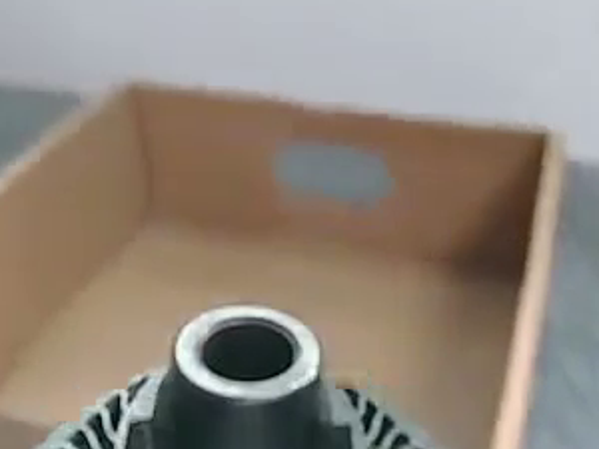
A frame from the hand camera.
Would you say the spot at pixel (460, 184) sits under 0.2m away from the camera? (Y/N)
N.
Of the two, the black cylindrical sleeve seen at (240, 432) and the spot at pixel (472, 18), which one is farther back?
The spot at pixel (472, 18).
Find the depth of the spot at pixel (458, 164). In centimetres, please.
Roughly 36cm.
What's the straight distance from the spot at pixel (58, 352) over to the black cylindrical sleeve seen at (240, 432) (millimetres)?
Roughly 247mm.
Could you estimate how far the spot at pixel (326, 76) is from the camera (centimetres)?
Roughly 51cm.
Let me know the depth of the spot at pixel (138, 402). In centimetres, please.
Roughly 12cm.
